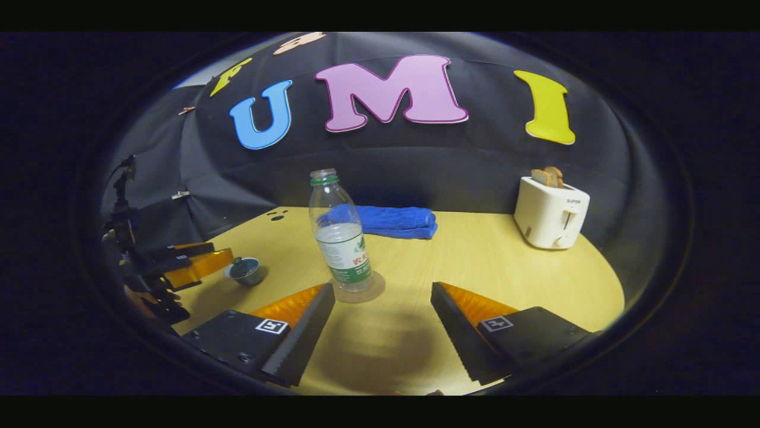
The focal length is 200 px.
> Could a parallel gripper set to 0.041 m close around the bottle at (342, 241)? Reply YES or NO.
NO
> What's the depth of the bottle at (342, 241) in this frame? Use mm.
about 251 mm
